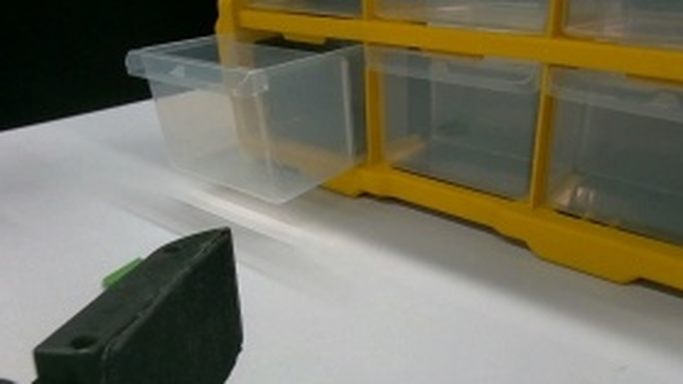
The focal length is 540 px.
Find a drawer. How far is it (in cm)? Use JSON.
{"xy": [246, 114], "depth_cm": 29.6}
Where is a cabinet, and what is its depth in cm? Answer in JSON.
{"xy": [588, 60], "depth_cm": 25.4}
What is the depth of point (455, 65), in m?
0.302
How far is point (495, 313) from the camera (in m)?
0.262
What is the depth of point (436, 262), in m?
0.305
